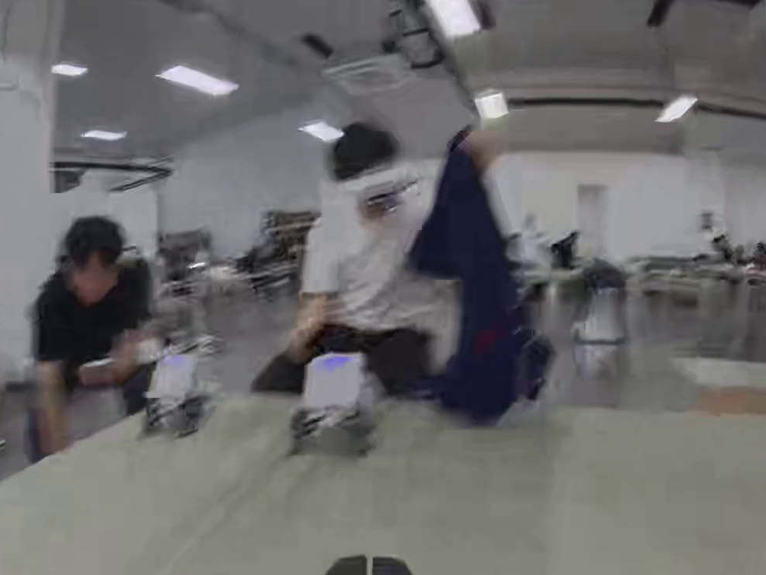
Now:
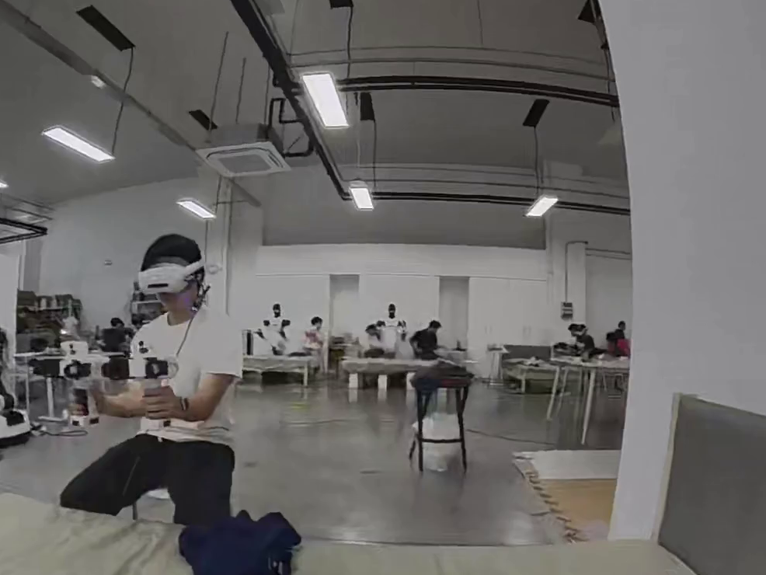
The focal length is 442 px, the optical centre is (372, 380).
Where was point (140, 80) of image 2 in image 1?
[248, 13]
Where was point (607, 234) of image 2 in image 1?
[743, 138]
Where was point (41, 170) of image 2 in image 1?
[156, 116]
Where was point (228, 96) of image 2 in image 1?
[341, 17]
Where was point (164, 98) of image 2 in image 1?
[275, 26]
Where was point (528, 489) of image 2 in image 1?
[688, 390]
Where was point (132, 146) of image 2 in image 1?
[250, 77]
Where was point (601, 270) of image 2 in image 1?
[741, 177]
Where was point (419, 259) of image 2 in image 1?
[555, 167]
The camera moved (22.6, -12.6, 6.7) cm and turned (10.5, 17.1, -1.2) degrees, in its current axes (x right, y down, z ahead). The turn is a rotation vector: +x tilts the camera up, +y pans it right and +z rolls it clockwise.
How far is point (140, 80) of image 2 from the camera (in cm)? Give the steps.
In image 1: (248, 13)
Lens distortion: too large to triangulate
Depth ≈ 565.7 cm
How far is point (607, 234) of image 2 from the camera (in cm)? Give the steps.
In image 1: (743, 138)
Lens distortion: too large to triangulate
Depth ≈ 873.9 cm
